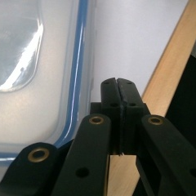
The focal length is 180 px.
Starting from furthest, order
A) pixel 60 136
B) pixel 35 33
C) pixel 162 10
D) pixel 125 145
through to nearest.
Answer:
pixel 162 10 → pixel 35 33 → pixel 60 136 → pixel 125 145

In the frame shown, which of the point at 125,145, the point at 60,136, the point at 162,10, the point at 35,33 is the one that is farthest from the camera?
the point at 162,10

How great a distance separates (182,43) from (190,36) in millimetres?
21

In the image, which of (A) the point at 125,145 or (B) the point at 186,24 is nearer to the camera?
(A) the point at 125,145

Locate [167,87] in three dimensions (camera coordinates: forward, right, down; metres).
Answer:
(0.185, 0.073, -0.012)

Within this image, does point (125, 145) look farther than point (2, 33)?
No

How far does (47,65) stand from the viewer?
15.6 cm

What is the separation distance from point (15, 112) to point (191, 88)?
0.903 feet

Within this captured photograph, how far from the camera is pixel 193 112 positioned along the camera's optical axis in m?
0.281

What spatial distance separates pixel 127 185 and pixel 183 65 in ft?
0.472

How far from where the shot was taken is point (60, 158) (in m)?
0.065

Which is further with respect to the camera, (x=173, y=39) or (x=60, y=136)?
(x=173, y=39)

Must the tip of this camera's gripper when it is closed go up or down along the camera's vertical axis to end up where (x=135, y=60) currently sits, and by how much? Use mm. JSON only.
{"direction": "up", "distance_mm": 32}

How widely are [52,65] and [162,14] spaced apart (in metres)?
0.135

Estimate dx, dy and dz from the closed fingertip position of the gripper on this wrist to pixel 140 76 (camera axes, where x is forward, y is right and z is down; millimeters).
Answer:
(58, 31, -16)

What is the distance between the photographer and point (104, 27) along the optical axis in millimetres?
172

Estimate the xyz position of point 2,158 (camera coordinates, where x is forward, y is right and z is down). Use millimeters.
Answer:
(114, -61, 38)

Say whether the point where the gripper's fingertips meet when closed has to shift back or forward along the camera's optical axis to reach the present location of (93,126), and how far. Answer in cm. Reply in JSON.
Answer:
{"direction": "back", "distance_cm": 3.2}

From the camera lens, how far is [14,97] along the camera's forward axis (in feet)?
0.471

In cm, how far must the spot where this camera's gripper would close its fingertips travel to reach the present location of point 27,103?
7.5

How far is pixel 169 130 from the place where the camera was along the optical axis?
0.231 feet

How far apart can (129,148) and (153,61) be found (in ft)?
0.367

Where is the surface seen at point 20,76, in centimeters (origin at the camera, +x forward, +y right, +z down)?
(14.9, -6.4, -1.8)

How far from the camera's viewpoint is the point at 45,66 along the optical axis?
0.511ft

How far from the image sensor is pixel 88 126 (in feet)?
0.247

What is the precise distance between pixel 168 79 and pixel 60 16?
0.127 metres

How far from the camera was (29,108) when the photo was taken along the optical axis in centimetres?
14.4
